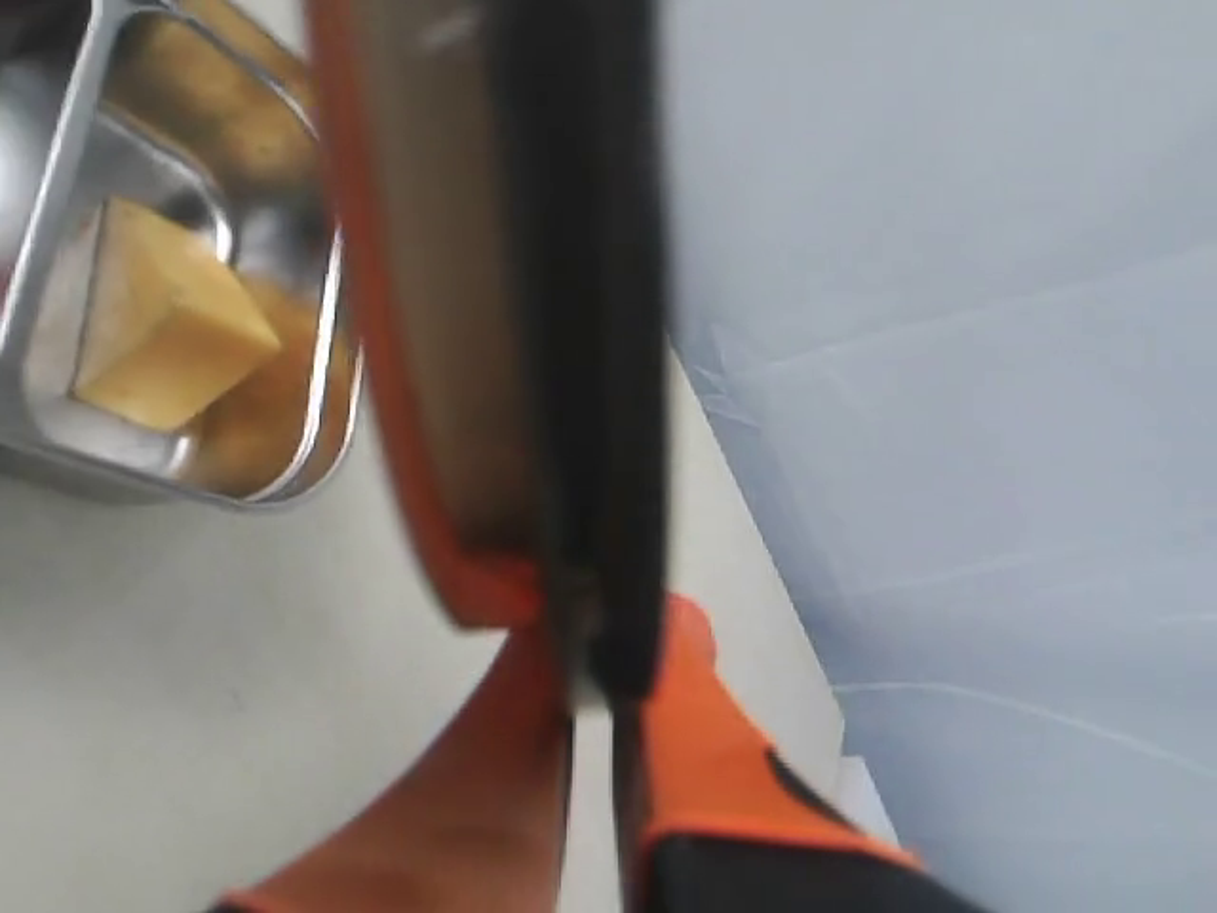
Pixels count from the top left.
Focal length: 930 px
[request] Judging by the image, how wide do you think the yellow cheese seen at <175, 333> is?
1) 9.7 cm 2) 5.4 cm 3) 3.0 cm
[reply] 2)
